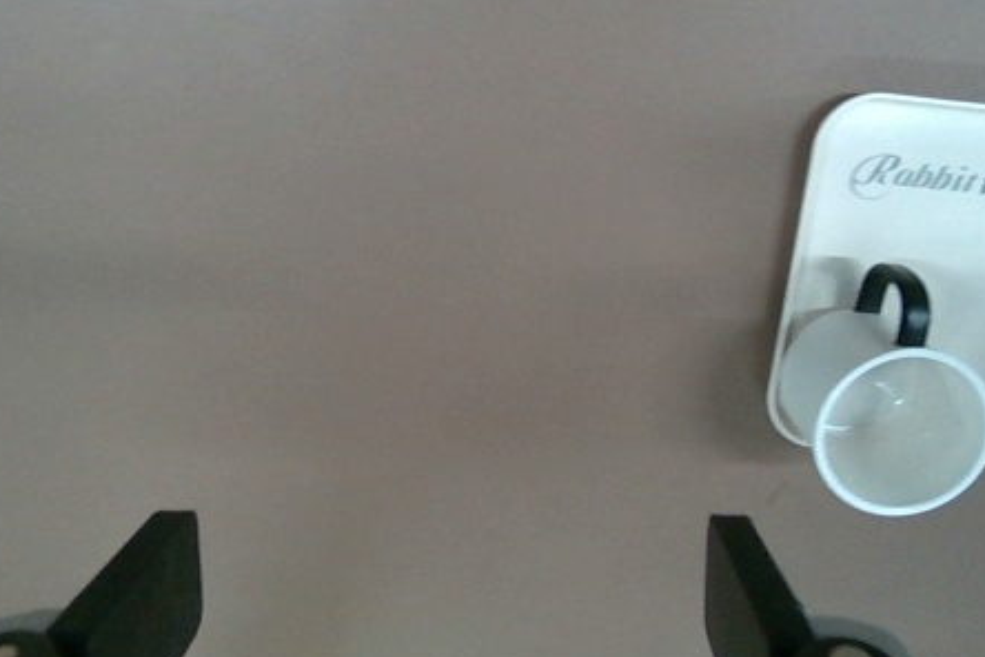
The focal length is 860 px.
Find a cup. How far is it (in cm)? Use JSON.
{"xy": [895, 413], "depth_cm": 53.9}
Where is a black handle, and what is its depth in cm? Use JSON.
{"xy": [915, 314], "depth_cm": 44.8}
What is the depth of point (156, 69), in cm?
50.2
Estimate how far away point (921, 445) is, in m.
0.500
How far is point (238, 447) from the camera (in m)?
0.556
